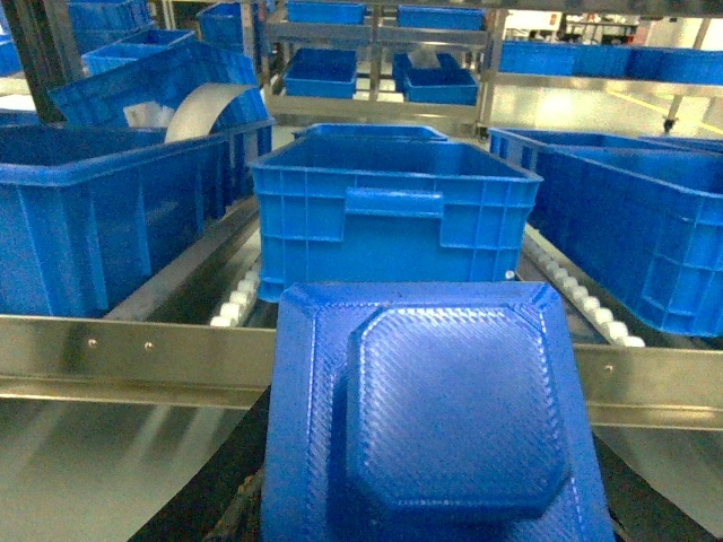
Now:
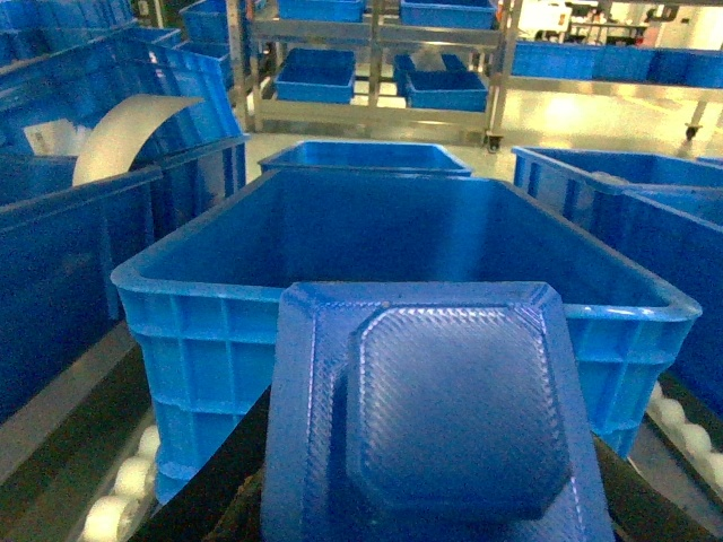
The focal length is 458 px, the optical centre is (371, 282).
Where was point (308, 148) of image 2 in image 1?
[323, 129]
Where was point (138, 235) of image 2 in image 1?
[212, 182]
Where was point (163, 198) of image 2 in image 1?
[224, 158]
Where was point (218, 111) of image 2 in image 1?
[253, 98]
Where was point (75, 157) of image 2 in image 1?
[163, 127]
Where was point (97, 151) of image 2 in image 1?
[183, 121]
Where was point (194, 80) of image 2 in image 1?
[237, 74]
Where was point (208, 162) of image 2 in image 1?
[248, 137]
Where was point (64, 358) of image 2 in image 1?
[178, 250]
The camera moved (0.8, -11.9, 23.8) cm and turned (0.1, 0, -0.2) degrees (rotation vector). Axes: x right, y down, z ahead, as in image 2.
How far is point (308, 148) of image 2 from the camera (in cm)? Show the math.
Match in image 1: (323, 129)
Lens distortion: small
With the camera's turn undone = (323, 129) rotated by (-0.1, 0, 0.2) degrees = (324, 130)
Disparity in y = 130 - 148 = -18 px
Pixels from centre = 130 - 282 = -152 px
Depth = (focal length × move down - pixels from centre × move ahead) / disparity = (458 × (-11.9) - (-152) × 23.8) / (-18) = (-5450.2 - (-3617.6)) / (-18) = -1832.6 / (-18) = 101.8 cm
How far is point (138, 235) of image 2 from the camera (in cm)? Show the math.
Match in image 1: (212, 182)
Lens distortion: small
With the camera's turn undone = (212, 182) rotated by (-0.1, 0, 0.2) degrees = (212, 182)
Disparity in x = 212 - 138 = 74 px
Pixels from centre = 212 - 371 = -159 px
Depth = (focal length × move right - pixels from centre × move ahead) / disparity = (458 × 0.8 - (-159) × 23.8) / 74 = (366.4 - (-3784.2)) / 74 = 4150.6 / 74 = 56.1 cm
